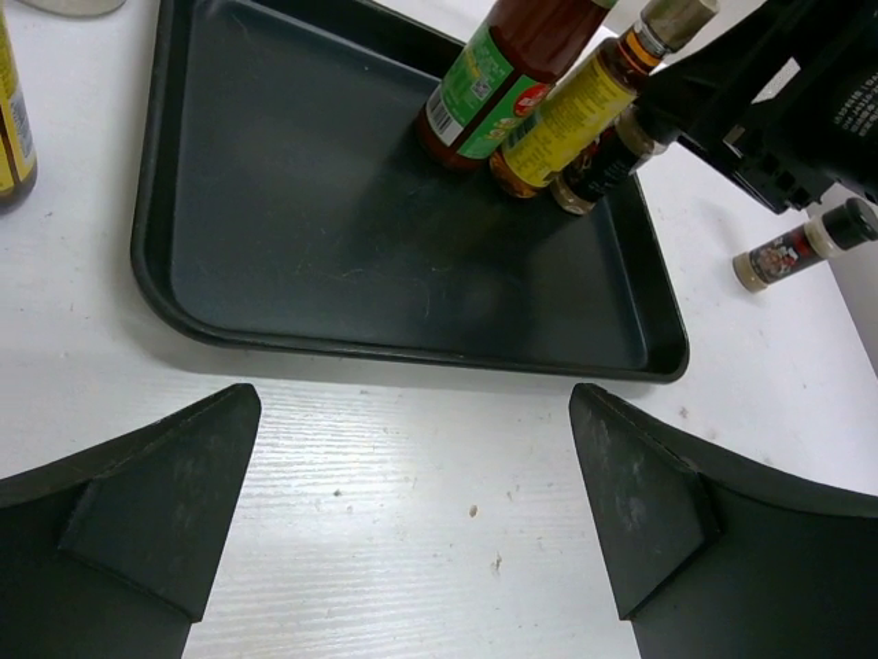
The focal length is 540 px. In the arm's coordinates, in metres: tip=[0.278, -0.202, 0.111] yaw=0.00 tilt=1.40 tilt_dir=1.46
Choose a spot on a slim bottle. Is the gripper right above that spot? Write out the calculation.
Slim bottle: at (528, 41)
Going straight down, the gripper lands at: (293, 472)
Gap right in the image ≈ 0.061 m
Gap up in the image ≈ 0.201 m
Image right, in the arm's axes = (cos(yaw), sin(yaw)) = (cos(0.00), sin(0.00)) = (1.000, 0.000)
Image up, in the arm's axes = (-sin(yaw), cos(yaw)) = (0.000, 1.000)
Move = gap right · image right + gap up · image up = 0.061 · (1.000, 0.000) + 0.201 · (0.000, 1.000) = (0.061, 0.201) m
Goal = tip + move = (0.278, -0.202) + (0.061, 0.201) = (0.339, -0.001) m
Length of the move = √(0.061² + 0.201²) = 0.210 m
Lined up (within 0.02 m)? 0.210 ≥ 0.02, so no
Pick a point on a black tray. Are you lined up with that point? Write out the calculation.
Black tray: at (299, 225)
Going straight down, the gripper lands at: (293, 472)
Gap right in the image ≈ -0.013 m
Gap up in the image ≈ 0.122 m
Image right, in the arm's axes = (cos(yaw), sin(yaw)) = (cos(0.00), sin(0.00)) = (1.000, 0.000)
Image up, in the arm's axes = (-sin(yaw), cos(yaw)) = (0.000, 1.000)
Move = gap right · image right + gap up · image up = -0.013 · (1.000, 0.000) + 0.122 · (0.000, 1.000) = (-0.013, 0.122) m
Goal = tip + move = (0.278, -0.202) + (-0.013, 0.122) = (0.265, -0.080) m
Length of the move = √((-0.013)² + 0.122²) = 0.123 m
Lined up (within 0.02 m)? 0.123 ≥ 0.02, so no
